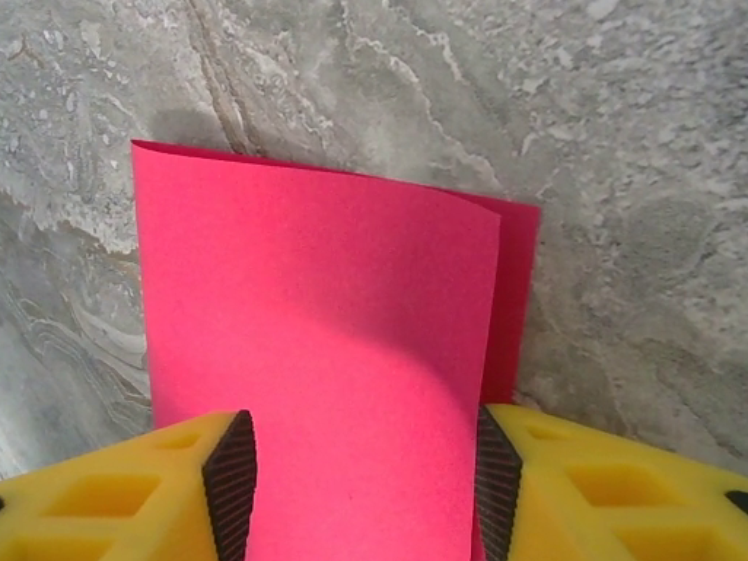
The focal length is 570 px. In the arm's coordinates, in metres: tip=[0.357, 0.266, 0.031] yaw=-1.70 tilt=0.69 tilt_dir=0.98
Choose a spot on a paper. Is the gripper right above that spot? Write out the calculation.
Paper: at (320, 302)
Where the gripper would land: (409, 400)
Gap right in the image ≈ -0.019 m
Gap up in the image ≈ 0.017 m
Image right, in the arm's axes = (cos(yaw), sin(yaw)) = (cos(-1.70), sin(-1.70)) = (-0.129, -0.992)
Image up, in the arm's axes = (-sin(yaw), cos(yaw)) = (0.992, -0.129)
Move = gap right × image right + gap up × image up = -0.019 × (-0.129, -0.992) + 0.017 × (0.992, -0.129) = (0.019, 0.017) m
Target = tip + move = (0.357, 0.266) + (0.019, 0.017) = (0.376, 0.283) m
Distance to move = √(0.019² + 0.017²) = 0.025 m
Lined up (within 0.02 m)? 0.025 ≥ 0.02, so no
